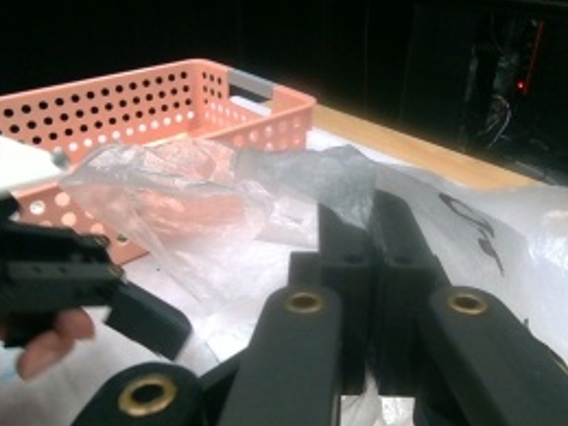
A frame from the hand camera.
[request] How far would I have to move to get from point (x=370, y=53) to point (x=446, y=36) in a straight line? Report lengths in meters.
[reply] about 0.246 meters
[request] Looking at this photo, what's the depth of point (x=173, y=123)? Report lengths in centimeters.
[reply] about 56.0 centimeters
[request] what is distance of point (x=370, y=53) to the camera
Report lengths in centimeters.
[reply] about 145.7 centimeters
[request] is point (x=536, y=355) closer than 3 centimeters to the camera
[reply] no
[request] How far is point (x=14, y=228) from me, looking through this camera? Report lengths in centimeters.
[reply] about 21.4 centimeters
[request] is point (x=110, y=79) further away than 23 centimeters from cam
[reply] yes
